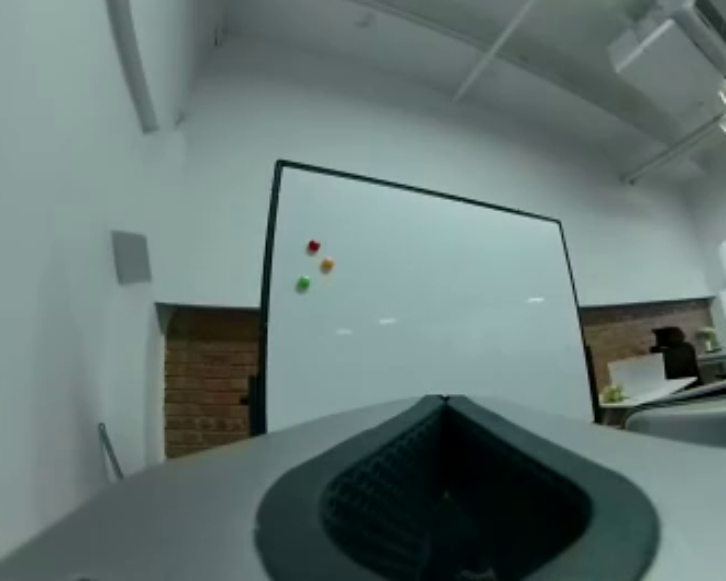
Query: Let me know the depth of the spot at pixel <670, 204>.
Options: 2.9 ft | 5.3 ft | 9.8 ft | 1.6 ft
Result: 9.8 ft
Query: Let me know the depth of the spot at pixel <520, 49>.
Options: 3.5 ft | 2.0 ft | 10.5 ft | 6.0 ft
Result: 6.0 ft
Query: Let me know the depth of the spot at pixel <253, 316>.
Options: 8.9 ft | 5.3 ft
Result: 5.3 ft
